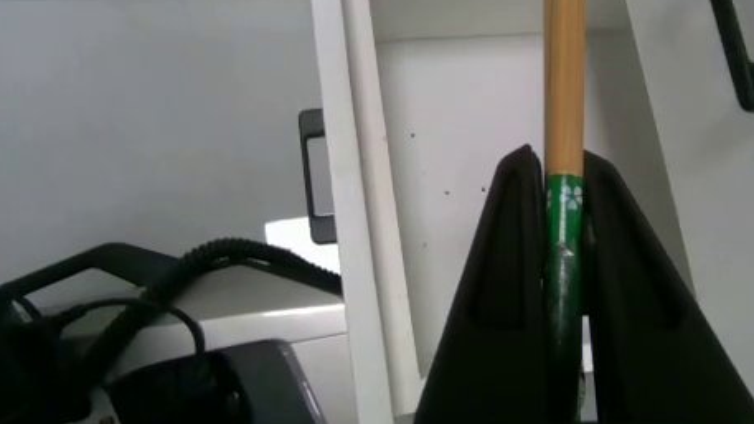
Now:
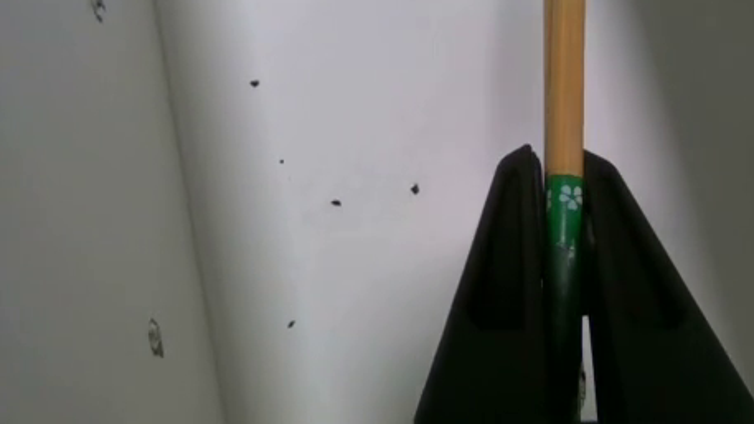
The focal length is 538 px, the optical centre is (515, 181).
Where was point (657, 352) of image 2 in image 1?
on the gripper
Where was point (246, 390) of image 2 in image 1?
[413, 269]
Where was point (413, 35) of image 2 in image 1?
[495, 111]
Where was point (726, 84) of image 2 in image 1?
[655, 142]
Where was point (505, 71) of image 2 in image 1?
[539, 130]
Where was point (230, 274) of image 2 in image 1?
[408, 217]
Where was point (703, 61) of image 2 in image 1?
[643, 129]
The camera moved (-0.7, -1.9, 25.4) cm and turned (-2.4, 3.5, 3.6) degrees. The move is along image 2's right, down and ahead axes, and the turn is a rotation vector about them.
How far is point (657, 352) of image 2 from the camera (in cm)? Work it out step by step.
Same point in image 1: it moves with the camera, so can't triangulate
Depth ~ 7.4 cm
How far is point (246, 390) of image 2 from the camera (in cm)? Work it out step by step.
Same point in image 1: (413, 269)
Lens distortion: small
Without the rotation = (413, 269) rotated by (2.4, -3.5, -3.6) degrees = (384, 254)
Parallax in x = 384 - 246 = 138 px
Pixels from centre = 384 - 515 = -131 px
Depth = (focal length * move right - pixels from centre * move ahead) / parallax = (538 * (-0.7) - (-131) * 25.4) / 138 = (-376.6 - (-3327.4)) / 138 = 2950.8 / 138 = 21.4 cm
